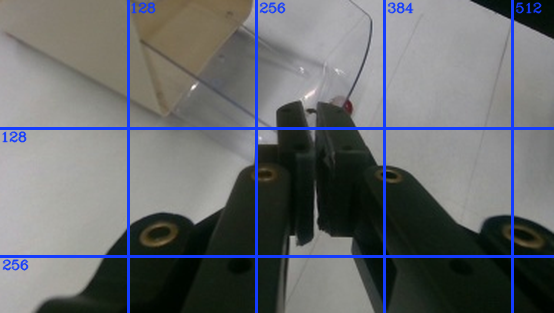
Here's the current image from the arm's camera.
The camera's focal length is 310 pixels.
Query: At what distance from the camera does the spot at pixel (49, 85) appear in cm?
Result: 22.6 centimetres.
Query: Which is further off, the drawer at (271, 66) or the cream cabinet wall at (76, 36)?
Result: The drawer.
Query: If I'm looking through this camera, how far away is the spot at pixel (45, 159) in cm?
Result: 20.4 centimetres.
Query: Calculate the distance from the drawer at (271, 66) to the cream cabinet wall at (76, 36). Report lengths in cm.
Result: 13.6 centimetres.
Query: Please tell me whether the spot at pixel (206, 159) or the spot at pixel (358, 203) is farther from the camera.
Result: The spot at pixel (206, 159).
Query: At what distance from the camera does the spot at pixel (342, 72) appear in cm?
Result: 26.8 centimetres.
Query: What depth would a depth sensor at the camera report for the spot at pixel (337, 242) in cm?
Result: 20.6 centimetres.
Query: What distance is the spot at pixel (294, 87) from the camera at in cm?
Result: 25.3 centimetres.
